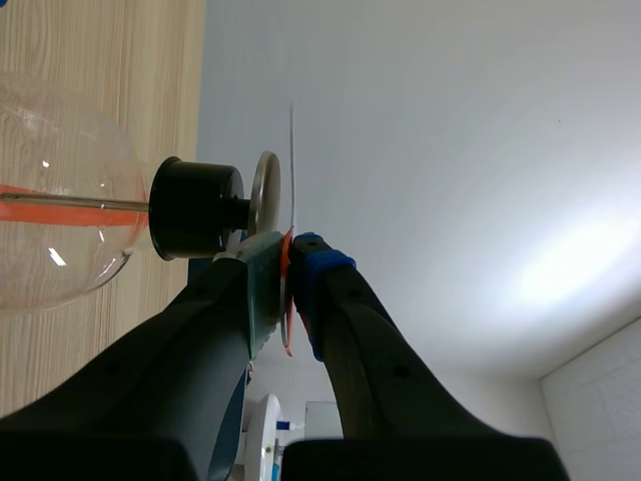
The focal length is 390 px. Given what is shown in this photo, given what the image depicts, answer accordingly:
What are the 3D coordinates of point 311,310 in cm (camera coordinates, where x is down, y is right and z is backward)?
(1.9, -0.4, -10.5)

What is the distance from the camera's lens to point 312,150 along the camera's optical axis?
1209mm

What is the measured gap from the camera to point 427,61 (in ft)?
3.22

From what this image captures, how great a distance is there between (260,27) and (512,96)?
677 mm

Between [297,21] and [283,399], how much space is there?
221.7 centimetres

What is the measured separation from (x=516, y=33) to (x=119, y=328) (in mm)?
1028

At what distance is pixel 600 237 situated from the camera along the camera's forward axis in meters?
1.46

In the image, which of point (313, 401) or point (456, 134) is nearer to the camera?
point (456, 134)

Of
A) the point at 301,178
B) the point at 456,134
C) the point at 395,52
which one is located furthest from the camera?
the point at 301,178

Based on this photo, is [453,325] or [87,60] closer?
[87,60]

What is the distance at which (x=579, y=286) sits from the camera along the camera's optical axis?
1.71 m

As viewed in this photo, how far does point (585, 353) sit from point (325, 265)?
265.1 centimetres

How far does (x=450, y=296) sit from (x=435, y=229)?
500 mm

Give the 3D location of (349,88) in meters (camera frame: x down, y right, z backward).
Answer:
(-0.398, 0.060, -1.046)

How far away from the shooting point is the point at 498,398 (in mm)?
2528

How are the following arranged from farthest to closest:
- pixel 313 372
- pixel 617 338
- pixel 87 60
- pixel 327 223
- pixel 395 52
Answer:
pixel 313 372 > pixel 617 338 > pixel 327 223 > pixel 395 52 > pixel 87 60

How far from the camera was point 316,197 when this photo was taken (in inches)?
53.74

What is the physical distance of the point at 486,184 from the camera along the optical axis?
4.223 ft

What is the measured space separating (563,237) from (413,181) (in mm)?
665

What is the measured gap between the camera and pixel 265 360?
2.56m

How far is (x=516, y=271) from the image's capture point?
64.98 inches

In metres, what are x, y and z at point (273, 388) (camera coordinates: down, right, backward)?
(0.973, -0.340, -2.529)

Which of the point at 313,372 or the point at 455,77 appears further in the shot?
the point at 313,372
